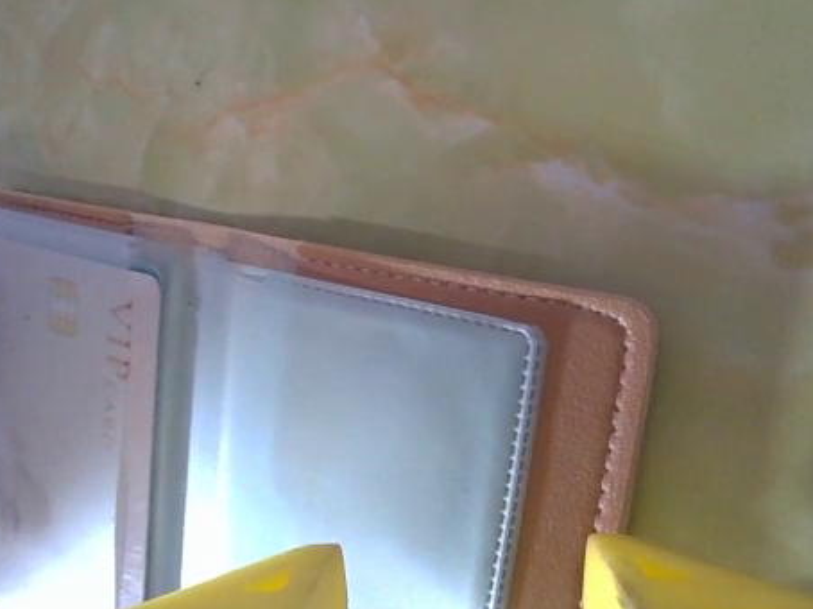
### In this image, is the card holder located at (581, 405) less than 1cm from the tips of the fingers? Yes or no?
no

